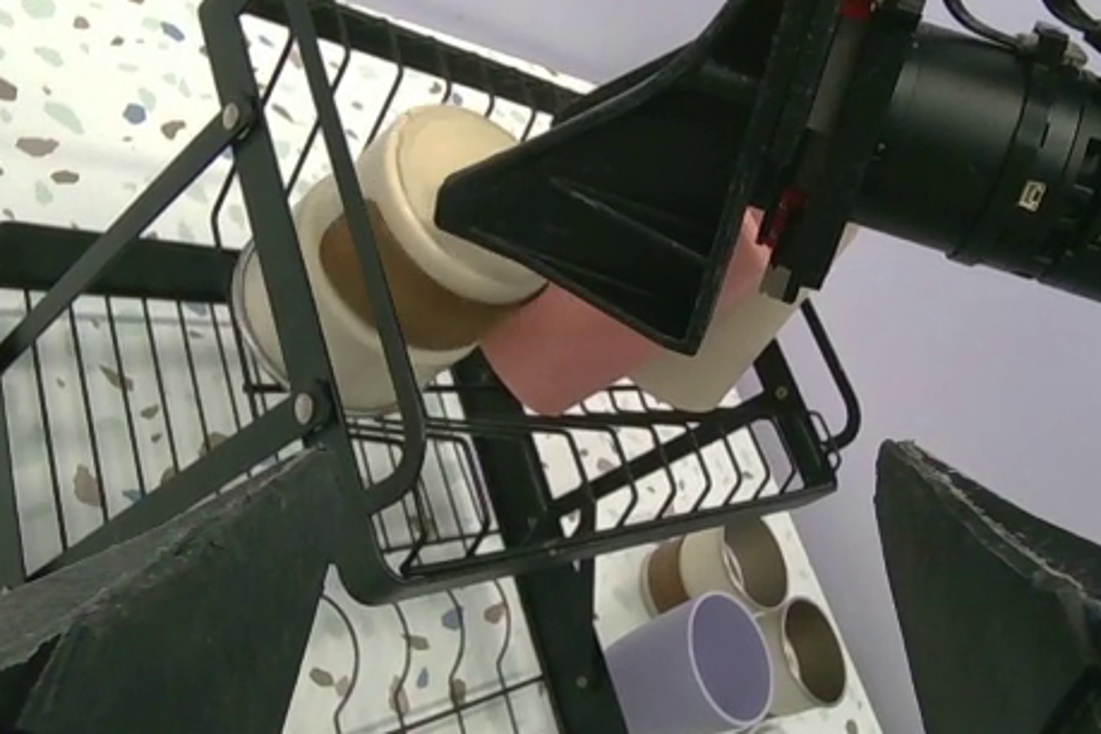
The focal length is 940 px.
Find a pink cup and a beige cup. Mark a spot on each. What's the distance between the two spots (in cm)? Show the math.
Pink cup: at (557, 351), depth ≈ 34.4 cm
Beige cup: at (802, 639), depth ≈ 70.1 cm
Gap across the image ≈ 27.5 cm
Depth gap = 70.1 − 34.4 = 35.7 cm
Straight-line distance = √(gap across the image² + depth gap²) = √(27.5² + 35.7²) = 45.1 cm
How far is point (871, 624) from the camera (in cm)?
88.1
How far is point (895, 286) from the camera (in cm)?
89.2
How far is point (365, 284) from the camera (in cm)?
24.8
